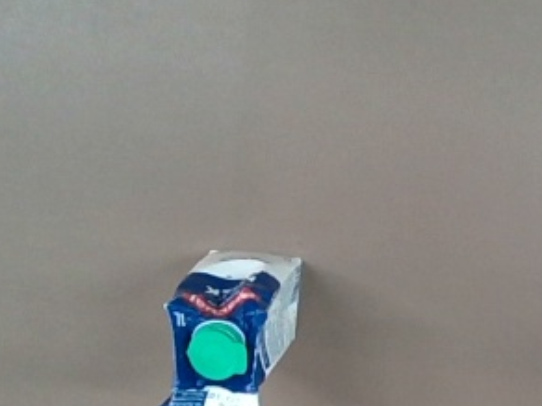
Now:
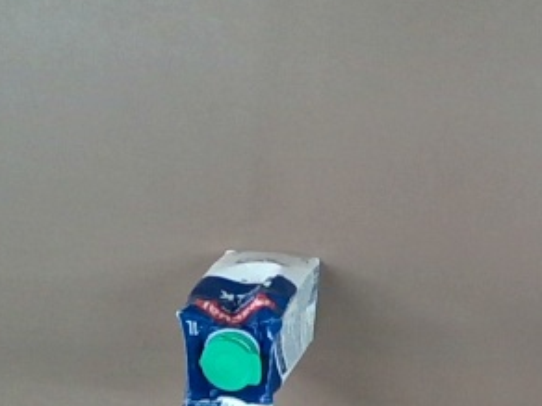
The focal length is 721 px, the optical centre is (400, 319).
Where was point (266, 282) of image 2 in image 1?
[250, 278]
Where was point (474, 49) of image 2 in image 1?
[450, 56]
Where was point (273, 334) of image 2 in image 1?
[259, 325]
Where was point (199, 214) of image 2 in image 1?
[183, 214]
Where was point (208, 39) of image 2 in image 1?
[193, 45]
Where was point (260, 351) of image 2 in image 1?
[246, 341]
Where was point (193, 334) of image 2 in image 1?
[181, 325]
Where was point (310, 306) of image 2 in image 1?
[292, 305]
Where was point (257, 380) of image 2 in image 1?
[243, 370]
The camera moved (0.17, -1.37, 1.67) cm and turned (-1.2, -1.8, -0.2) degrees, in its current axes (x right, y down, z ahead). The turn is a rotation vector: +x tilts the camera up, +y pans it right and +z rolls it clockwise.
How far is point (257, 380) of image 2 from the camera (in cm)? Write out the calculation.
Match in image 1: (243, 370)
Lens distortion: small
Corrected for the turn = (243, 370) rotated by (1.2, 1.8, 0.2) degrees = (267, 354)
Shift in y = 354 - 380 = -26 px
Pixels from centre = 354 - 319 = 35 px
Depth = (focal length * move down - pixels from centre * move ahead) / shift = (721 * (-1.37) - 35 * 1.67) / (-26) = (-987.77 - 58.45) / (-26) = -1046.22 / (-26) = 40.2 cm
